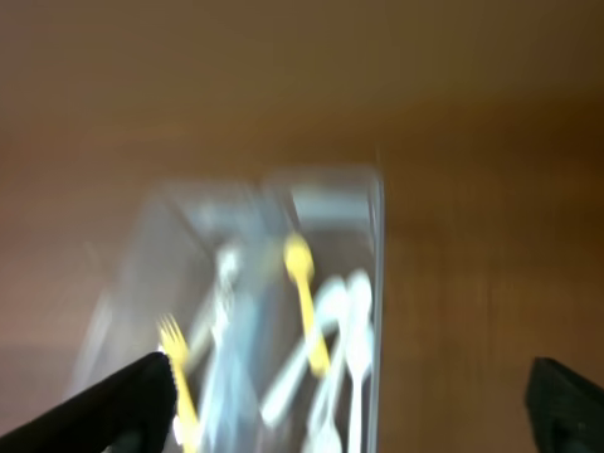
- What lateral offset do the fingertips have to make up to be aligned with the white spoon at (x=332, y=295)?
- 2.1 cm left
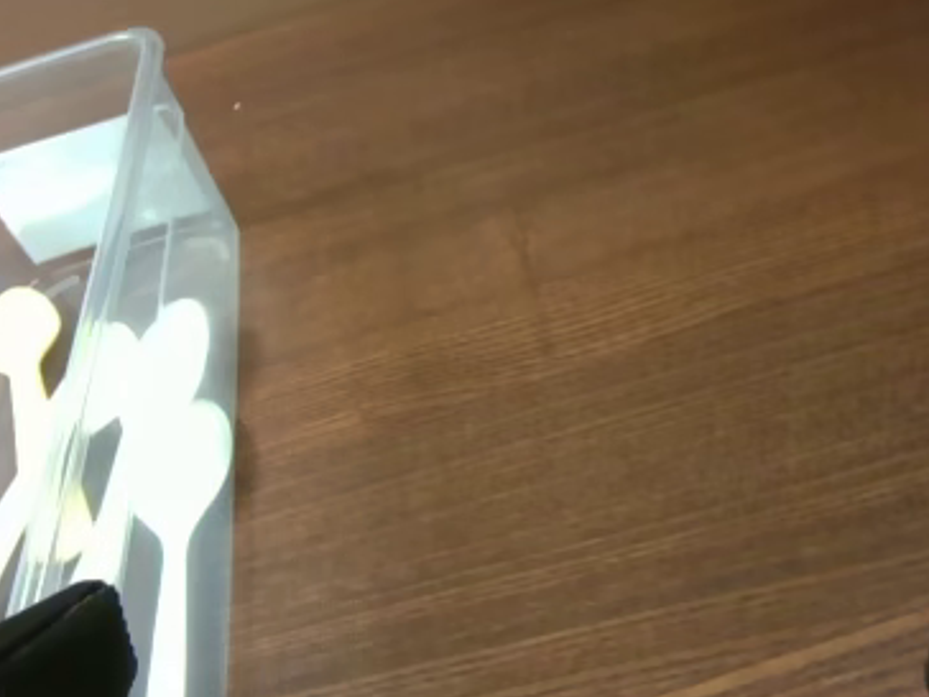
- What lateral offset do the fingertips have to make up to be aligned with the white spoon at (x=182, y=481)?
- 12.0 cm left
